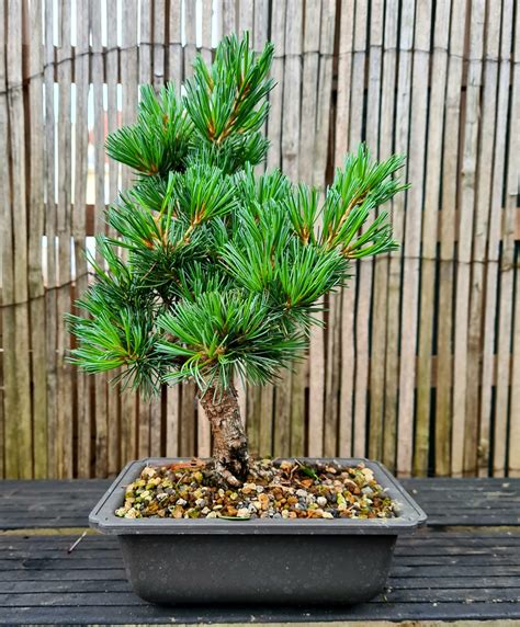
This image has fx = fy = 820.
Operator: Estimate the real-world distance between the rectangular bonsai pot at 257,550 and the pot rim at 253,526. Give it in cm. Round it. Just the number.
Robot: 2
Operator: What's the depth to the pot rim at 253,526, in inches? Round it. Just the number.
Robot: 20
